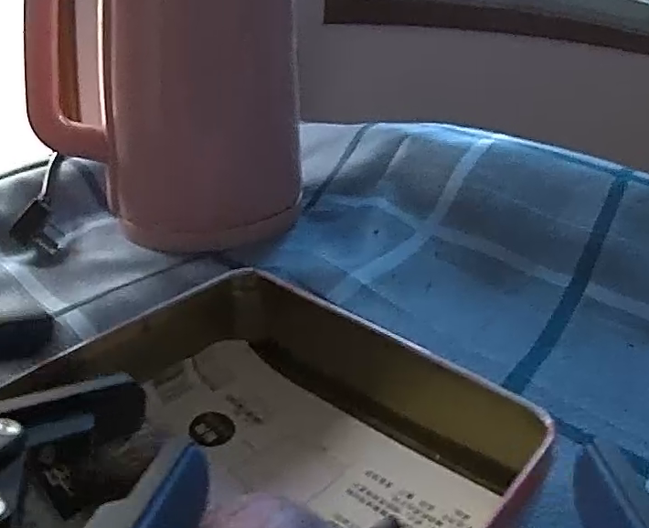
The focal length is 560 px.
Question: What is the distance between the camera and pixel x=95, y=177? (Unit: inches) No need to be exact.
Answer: roughly 17 inches

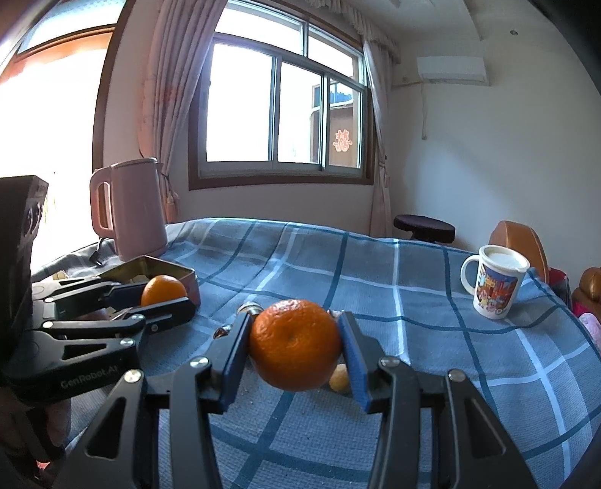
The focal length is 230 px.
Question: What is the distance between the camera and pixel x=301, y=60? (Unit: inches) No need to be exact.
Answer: roughly 56 inches

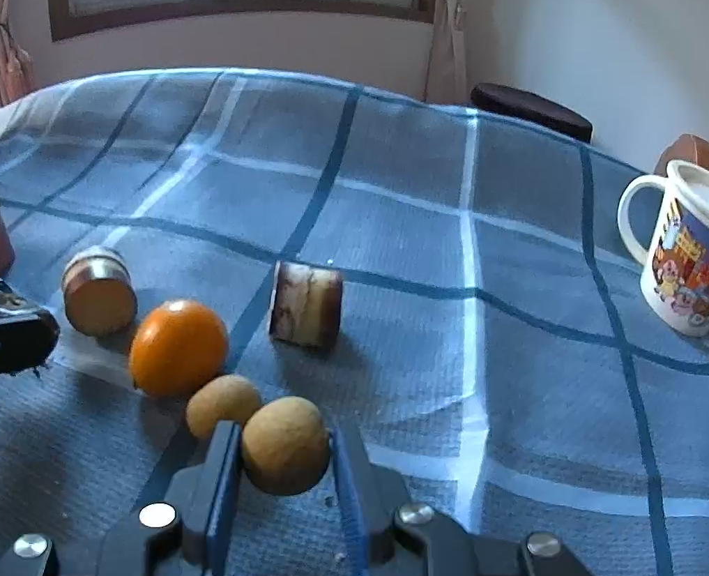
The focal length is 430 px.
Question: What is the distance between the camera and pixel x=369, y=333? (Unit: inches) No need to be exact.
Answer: roughly 8 inches

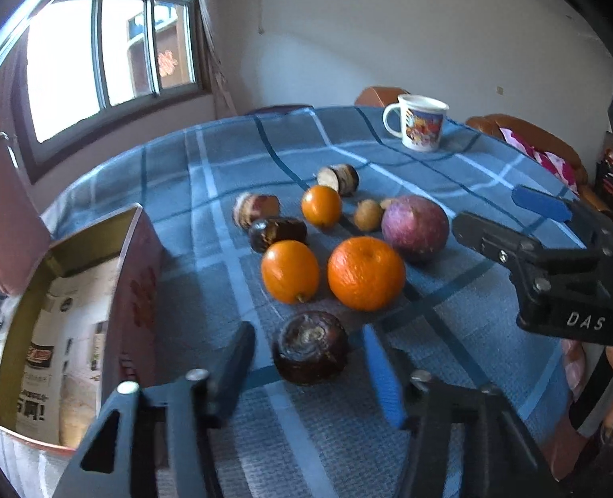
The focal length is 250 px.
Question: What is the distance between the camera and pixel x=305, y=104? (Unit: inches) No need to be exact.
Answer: roughly 86 inches

